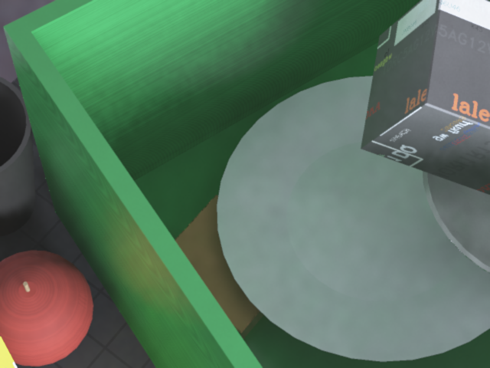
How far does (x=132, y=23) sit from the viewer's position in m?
0.561

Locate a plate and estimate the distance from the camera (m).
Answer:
(343, 236), 0.680 m

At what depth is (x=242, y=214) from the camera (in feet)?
2.233

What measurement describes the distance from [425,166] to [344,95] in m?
0.154

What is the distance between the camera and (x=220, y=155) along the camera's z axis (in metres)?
0.733

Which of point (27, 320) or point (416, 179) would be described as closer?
point (27, 320)

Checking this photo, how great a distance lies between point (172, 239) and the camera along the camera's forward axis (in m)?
0.470

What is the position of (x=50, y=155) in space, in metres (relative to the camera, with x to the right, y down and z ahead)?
(-0.110, -0.016, 0.598)

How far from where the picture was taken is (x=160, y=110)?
66.0cm

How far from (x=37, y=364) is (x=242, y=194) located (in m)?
0.168

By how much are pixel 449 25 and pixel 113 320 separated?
29.1cm

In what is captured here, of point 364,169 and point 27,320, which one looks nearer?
point 27,320

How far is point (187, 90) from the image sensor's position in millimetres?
661

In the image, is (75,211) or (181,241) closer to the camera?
(75,211)

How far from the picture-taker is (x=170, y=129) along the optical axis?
69.1 cm

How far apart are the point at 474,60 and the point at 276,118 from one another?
0.672ft

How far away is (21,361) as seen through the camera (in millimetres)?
630

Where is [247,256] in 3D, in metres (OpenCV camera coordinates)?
(0.002, 0.045, 0.664)
